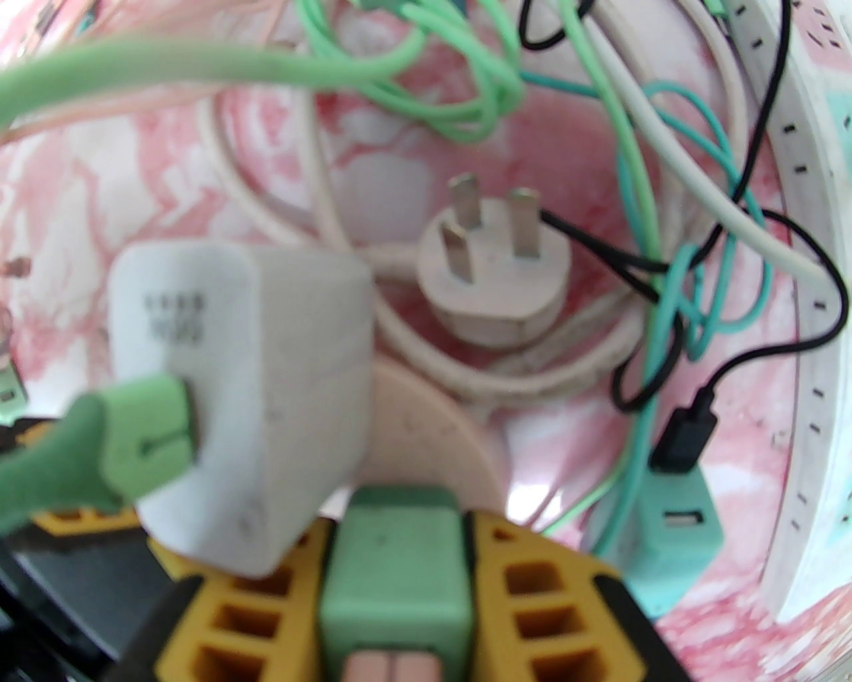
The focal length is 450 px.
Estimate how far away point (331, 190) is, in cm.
12.2
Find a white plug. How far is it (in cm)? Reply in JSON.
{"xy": [492, 268], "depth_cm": 10.0}
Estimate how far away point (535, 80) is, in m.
0.11
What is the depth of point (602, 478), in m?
0.12
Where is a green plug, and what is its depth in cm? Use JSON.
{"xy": [122, 441], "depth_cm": 4.5}
